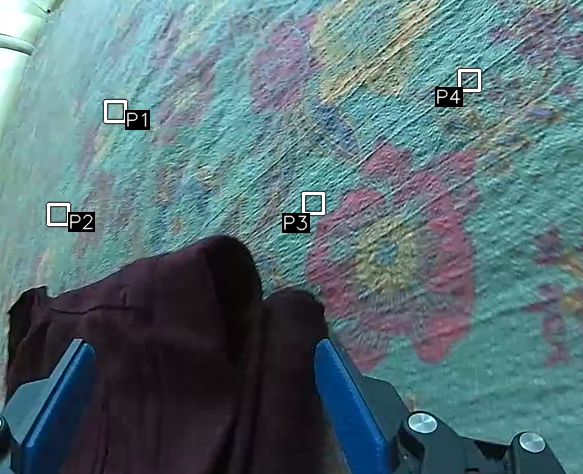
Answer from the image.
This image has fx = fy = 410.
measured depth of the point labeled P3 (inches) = 6.9
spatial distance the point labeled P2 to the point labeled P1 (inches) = 6.2
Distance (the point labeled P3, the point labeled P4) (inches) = 3.3
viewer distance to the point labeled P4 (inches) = 5.6
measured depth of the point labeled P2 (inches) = 17.7
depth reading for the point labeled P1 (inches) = 15.8
